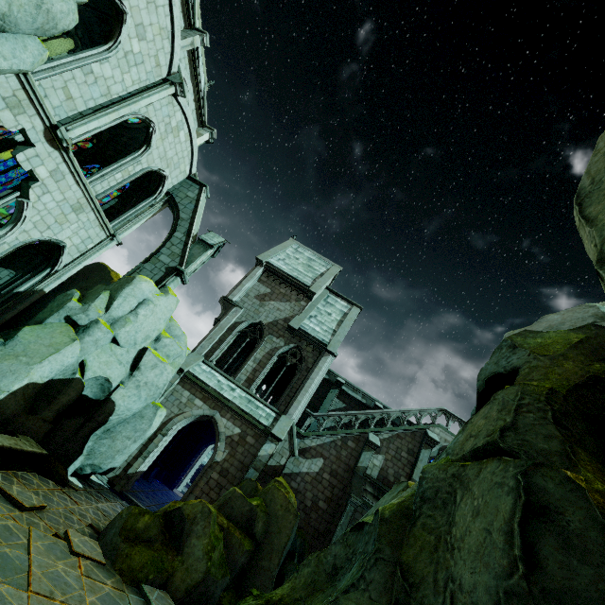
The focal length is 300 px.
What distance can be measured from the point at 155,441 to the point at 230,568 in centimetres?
762

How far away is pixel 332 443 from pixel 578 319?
542 inches

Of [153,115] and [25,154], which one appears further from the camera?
[153,115]

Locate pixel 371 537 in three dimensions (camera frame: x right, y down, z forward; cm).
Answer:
(109, 368, 474)

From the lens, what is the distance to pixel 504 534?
2729 millimetres

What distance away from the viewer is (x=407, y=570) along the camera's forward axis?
3.46 m

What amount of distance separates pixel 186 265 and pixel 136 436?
8645mm

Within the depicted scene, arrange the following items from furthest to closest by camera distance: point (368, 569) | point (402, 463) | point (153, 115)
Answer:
1. point (402, 463)
2. point (153, 115)
3. point (368, 569)

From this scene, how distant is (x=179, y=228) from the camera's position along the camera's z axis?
17.4 meters

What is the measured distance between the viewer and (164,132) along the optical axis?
54.1 ft

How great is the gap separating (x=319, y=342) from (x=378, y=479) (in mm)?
8912

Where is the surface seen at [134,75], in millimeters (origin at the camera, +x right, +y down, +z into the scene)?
(-7501, -10164, 13523)

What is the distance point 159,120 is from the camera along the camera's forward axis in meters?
15.8

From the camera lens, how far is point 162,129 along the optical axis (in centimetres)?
1622

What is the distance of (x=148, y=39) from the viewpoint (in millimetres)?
13242

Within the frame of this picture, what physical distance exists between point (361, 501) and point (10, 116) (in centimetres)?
2179

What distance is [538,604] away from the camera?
2.27m

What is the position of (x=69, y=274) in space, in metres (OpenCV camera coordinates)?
(-11.75, -1.41, 15.26)

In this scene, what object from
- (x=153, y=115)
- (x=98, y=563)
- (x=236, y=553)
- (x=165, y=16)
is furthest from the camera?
(x=153, y=115)

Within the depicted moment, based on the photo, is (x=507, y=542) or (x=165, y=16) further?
(x=165, y=16)

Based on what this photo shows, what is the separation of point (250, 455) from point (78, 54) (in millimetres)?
19106

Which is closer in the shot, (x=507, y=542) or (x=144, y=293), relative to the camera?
(x=507, y=542)

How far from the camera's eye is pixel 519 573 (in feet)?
7.93
